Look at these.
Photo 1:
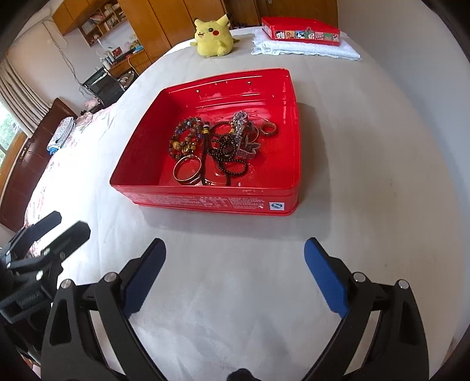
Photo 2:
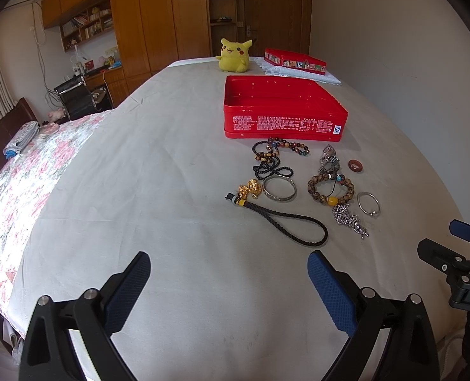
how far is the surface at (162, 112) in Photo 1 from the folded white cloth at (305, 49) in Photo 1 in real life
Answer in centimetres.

45.0

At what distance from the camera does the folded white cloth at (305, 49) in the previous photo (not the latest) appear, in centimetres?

38.3

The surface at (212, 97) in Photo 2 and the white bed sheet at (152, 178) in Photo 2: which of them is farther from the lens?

surface at (212, 97) in Photo 2

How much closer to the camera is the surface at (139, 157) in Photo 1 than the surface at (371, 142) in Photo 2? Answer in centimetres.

11.0

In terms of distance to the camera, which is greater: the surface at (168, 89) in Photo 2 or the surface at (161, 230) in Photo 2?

surface at (168, 89) in Photo 2

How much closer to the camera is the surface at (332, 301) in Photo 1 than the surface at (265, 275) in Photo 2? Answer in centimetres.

12.6

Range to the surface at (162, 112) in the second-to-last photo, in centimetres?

31.1

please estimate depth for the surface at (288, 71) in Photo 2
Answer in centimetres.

68.7

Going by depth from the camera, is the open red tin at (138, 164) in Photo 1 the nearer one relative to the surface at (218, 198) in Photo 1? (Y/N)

N

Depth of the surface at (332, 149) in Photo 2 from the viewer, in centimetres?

31.7

